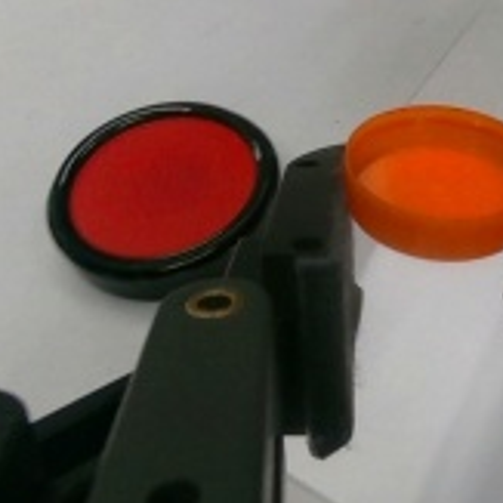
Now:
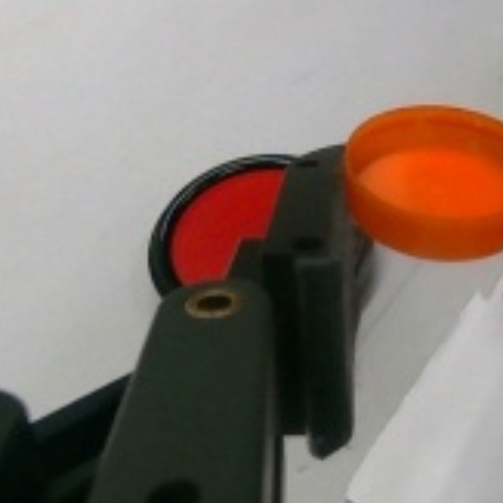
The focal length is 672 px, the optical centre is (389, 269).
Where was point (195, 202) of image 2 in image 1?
[96, 153]
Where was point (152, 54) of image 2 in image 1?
[61, 9]
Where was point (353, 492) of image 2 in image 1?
hidden
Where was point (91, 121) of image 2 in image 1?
out of view
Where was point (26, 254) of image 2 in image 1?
out of view
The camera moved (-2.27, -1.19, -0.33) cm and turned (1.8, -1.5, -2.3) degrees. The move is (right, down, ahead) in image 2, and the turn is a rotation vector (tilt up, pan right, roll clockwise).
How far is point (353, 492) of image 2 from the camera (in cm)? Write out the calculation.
In image 1: hidden, so can't triangulate
Depth ≈ 17.0 cm
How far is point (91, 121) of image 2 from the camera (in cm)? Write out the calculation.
In image 1: out of view, so can't triangulate
Depth ≈ 25.6 cm
